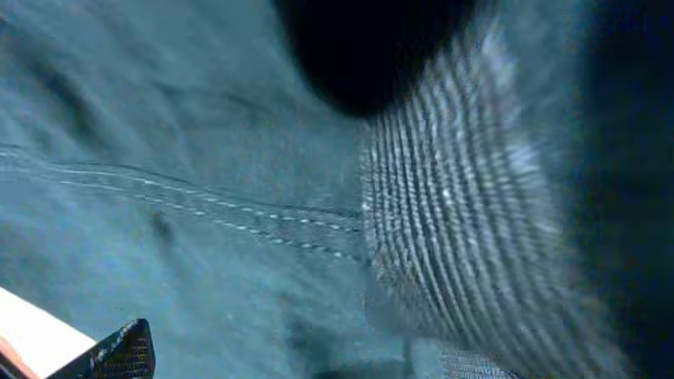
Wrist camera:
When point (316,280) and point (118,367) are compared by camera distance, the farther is point (316,280).
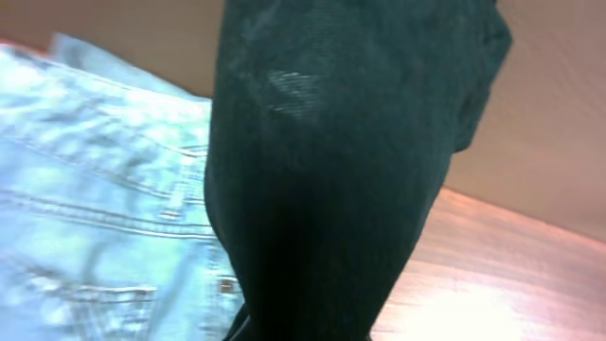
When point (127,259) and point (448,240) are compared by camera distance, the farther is point (448,240).
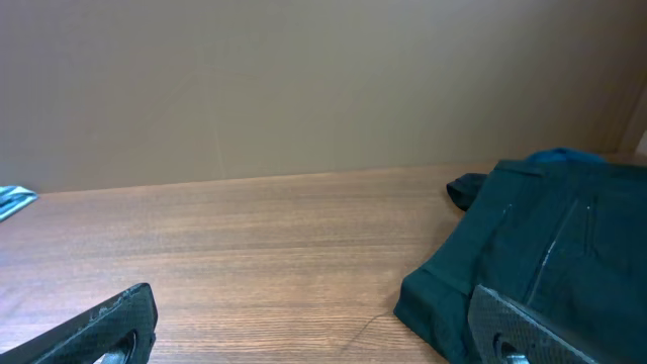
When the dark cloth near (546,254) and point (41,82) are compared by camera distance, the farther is point (41,82).
